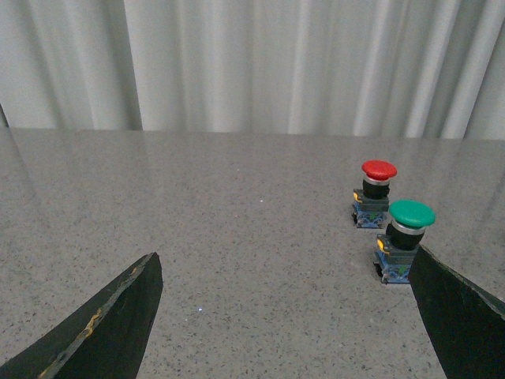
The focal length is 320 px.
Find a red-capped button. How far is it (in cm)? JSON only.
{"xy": [377, 170], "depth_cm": 35.0}
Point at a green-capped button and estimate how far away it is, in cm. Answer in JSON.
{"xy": [411, 213], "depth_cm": 27.1}
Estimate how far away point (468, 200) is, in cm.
44.3
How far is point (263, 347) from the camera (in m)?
0.24
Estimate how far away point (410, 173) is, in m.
0.52
